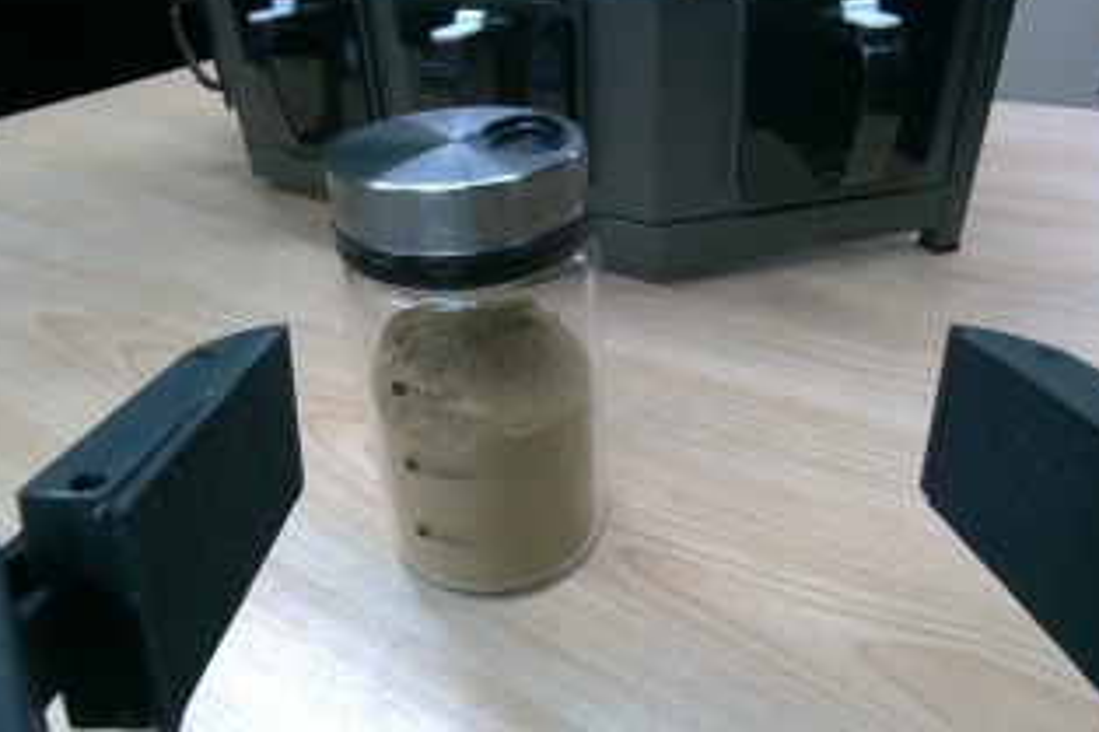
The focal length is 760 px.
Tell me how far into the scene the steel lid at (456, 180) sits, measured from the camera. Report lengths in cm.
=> 14.9 cm, roughly.
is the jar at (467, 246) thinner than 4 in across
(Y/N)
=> Y.
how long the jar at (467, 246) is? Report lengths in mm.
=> close to 118 mm
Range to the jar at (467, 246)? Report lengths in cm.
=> Its depth is about 15.2 cm.
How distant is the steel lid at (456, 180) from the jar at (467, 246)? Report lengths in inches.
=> I'd say 0.5 in.
